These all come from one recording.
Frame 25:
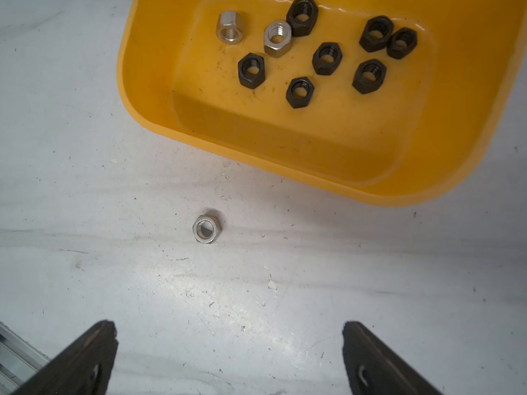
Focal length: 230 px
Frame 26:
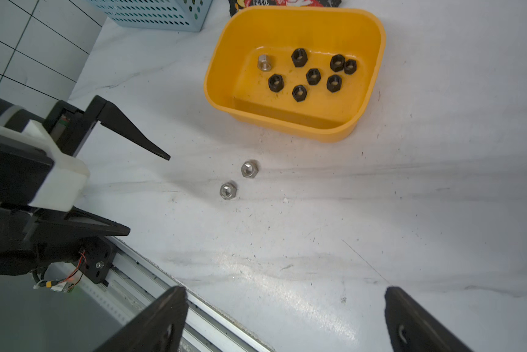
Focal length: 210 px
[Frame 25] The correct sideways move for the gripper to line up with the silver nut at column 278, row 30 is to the right.
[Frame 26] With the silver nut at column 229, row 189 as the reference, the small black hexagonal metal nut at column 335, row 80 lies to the right in the picture.
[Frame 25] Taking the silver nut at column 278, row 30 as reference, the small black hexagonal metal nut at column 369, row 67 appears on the right side in the photo.
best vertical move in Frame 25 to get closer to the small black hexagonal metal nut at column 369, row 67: up
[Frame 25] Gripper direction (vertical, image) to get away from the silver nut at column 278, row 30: down.
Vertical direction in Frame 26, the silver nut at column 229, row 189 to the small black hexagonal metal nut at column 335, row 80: up.
